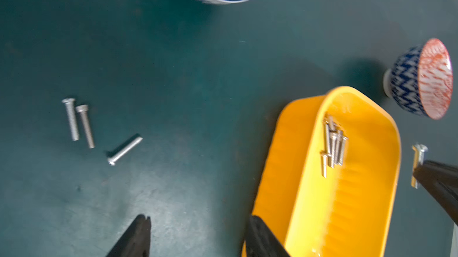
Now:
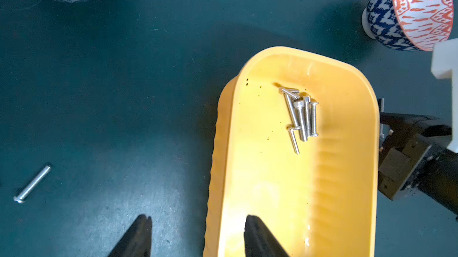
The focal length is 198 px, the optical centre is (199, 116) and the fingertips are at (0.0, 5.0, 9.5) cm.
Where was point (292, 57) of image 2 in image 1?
[354, 98]
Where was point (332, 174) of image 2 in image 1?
[349, 199]
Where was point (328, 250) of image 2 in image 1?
out of view
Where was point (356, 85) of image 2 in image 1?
[388, 132]
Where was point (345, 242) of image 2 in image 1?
out of view
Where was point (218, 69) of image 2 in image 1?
[282, 89]
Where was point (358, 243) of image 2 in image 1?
out of view
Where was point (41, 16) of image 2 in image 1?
[161, 3]
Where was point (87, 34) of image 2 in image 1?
[193, 29]
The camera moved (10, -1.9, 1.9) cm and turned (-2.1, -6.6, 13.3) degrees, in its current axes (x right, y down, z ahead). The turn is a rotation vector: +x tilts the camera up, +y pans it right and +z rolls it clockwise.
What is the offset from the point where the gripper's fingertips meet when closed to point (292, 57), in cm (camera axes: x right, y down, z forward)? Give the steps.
In image 1: (354, 98)
Lens distortion: small
With the camera's turn undone = (354, 98) rotated by (2.1, 6.6, -13.3) degrees = (385, 46)
Shift in x = 385 - 292 = 93 px
Pixels from centre = 385 - 199 = 186 px
Depth = (focal length * move right - pixels from centre * move ahead) / shift = (198 * 10 - 186 * 1.9) / 93 = (1980 - 353.4) / 93 = 1626.6 / 93 = 17.5 cm
Right of the camera ~ 8.3 cm
Down from the camera ~ -4.9 cm
From the fingertips = (right, down, depth) - fingertips = (8.3, -4.9, 17.5) - (0.0, 5.0, 9.5) = (8.3, -9.9, 8.0) cm
Would the fingertips close on that exact spot? no
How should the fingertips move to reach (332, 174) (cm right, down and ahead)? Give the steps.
In image 1: (349, 199)
Lens distortion: small
With the camera's turn undone = (349, 199) rotated by (2.1, 6.6, -13.3) degrees = (403, 156)
Shift in x = 403 - 332 = 71 px
Pixels from centre = 403 - 199 = 204 px
Depth = (focal length * move right - pixels from centre * move ahead) / shift = (198 * 10 - 204 * 1.9) / 71 = (1980 - 387.6) / 71 = 1592.4 / 71 = 22.4 cm
Right of the camera ~ 15.1 cm
Down from the camera ~ 6.2 cm
From the fingertips = (right, down, depth) - fingertips = (15.1, 6.2, 22.4) - (0.0, 5.0, 9.5) = (15.1, 1.2, 12.9) cm
Would the fingertips close on that exact spot? no
